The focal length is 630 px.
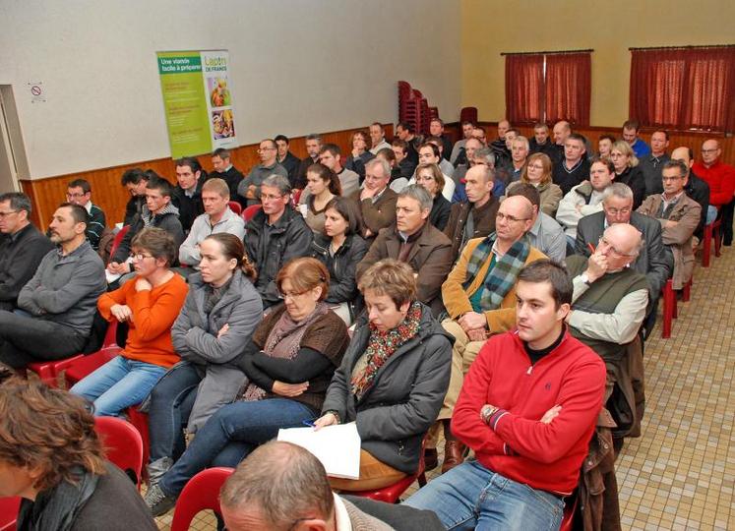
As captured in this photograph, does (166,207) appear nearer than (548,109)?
Yes

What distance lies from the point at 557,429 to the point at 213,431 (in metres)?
1.41

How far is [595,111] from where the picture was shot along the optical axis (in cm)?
1138

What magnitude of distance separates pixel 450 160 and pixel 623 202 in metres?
5.41

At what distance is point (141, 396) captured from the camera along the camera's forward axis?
3.19 m

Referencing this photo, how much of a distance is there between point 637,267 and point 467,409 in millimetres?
2186

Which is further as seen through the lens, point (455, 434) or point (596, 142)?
point (596, 142)

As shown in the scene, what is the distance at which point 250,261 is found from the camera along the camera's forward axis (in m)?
4.43

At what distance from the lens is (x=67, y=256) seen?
3826 mm

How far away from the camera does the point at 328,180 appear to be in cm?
506

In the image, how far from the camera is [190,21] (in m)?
8.32

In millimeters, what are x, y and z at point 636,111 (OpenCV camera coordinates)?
(4646, -2663, 10820)

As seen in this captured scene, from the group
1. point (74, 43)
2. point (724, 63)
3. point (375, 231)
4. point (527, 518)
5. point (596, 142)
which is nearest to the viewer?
point (527, 518)

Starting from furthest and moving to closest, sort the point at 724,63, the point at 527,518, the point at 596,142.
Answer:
the point at 596,142 → the point at 724,63 → the point at 527,518

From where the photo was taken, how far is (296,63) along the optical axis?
981 centimetres

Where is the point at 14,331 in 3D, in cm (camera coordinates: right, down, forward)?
(-200, 38, 355)

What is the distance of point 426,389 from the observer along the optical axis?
2.42 meters

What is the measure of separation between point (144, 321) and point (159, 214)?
1.91 m

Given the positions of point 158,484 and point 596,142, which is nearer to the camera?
point 158,484

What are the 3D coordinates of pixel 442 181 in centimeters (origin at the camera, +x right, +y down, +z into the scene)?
(60, -68, 505)

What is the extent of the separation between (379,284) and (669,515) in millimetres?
1724

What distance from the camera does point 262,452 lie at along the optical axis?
4.37ft

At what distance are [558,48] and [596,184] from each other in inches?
292
